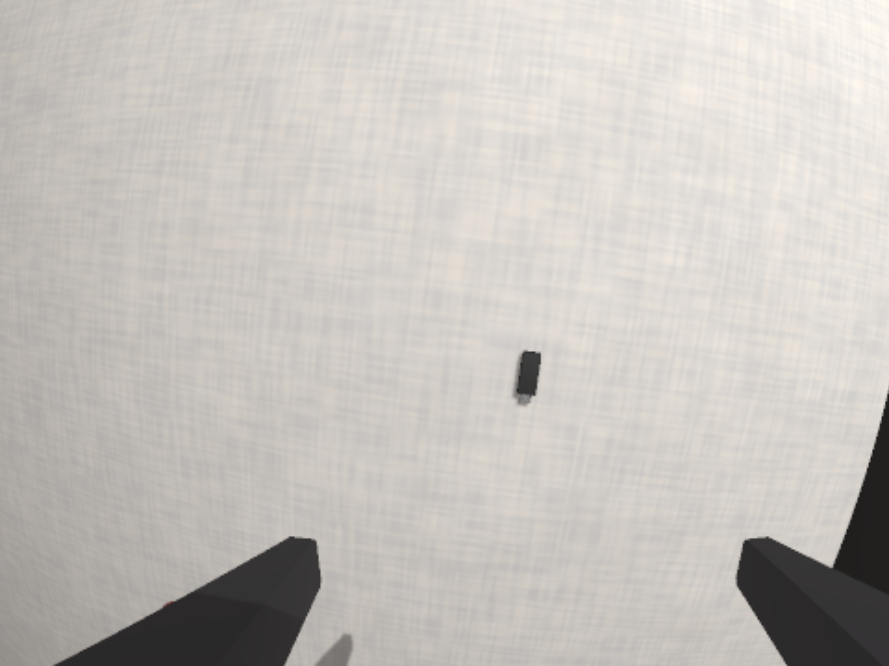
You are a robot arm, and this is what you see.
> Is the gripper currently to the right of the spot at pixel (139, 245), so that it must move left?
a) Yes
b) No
a
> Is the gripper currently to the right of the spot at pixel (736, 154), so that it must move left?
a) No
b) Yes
a
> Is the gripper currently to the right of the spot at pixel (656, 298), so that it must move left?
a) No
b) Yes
a
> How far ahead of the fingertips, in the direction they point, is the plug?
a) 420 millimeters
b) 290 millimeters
b
